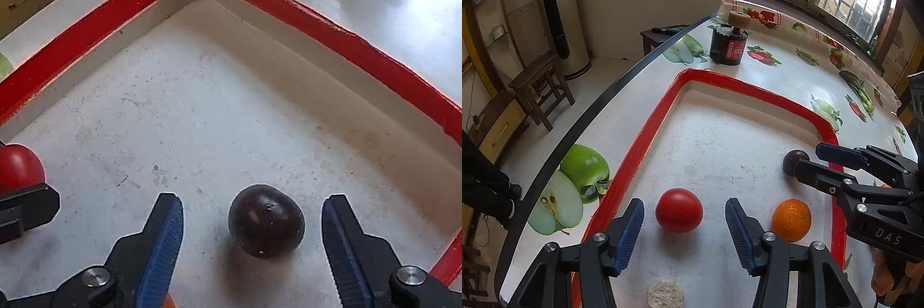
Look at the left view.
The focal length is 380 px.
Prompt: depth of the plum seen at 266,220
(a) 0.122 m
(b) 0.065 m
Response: a

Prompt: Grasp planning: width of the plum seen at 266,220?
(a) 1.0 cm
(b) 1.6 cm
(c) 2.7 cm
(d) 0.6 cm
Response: c

